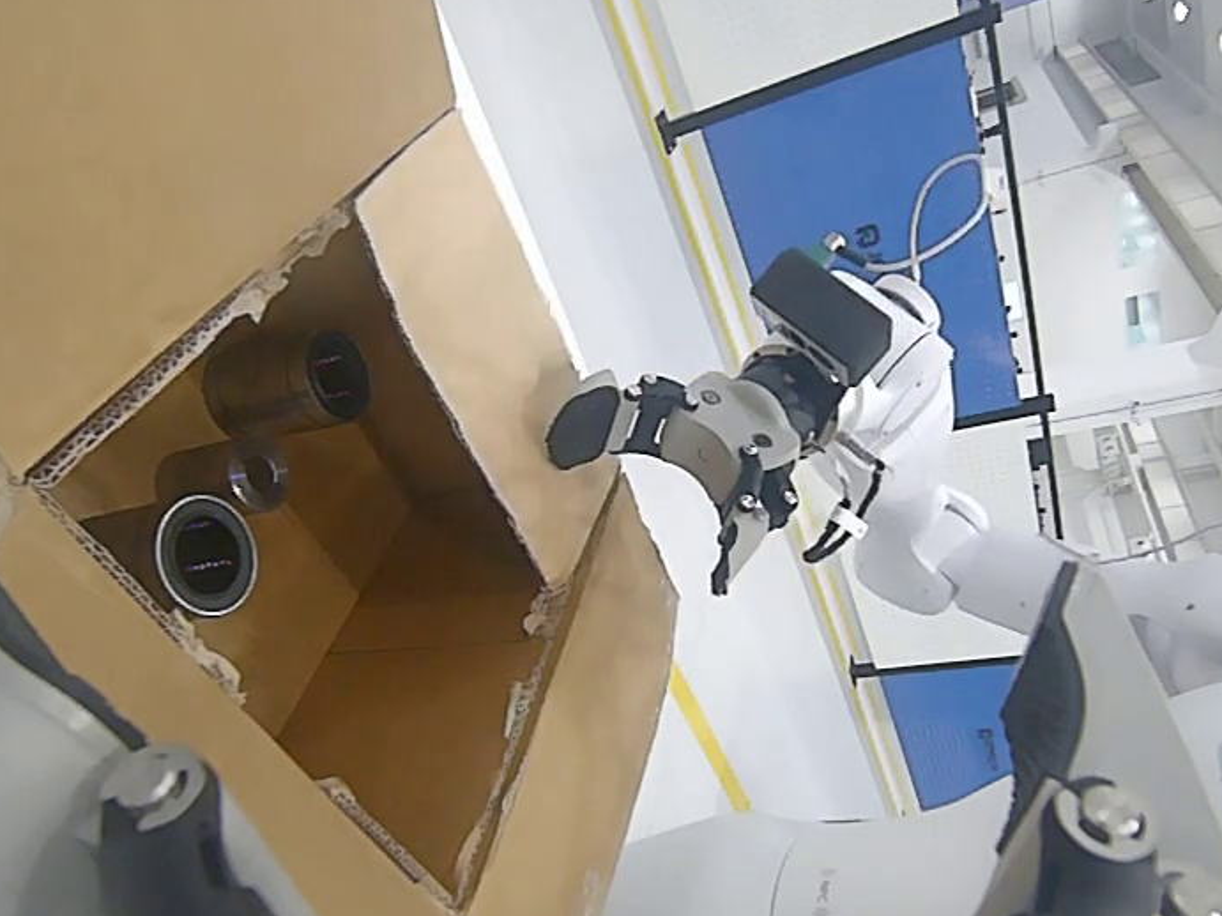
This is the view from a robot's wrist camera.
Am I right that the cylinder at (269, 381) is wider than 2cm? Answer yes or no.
Yes.
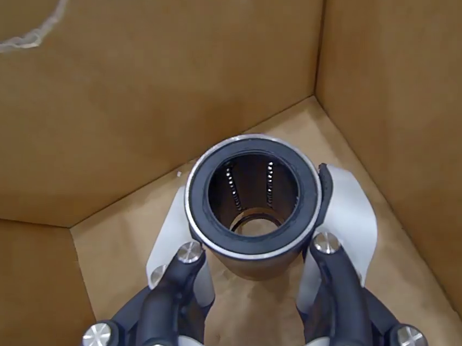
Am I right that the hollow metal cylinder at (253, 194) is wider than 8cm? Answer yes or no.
No.
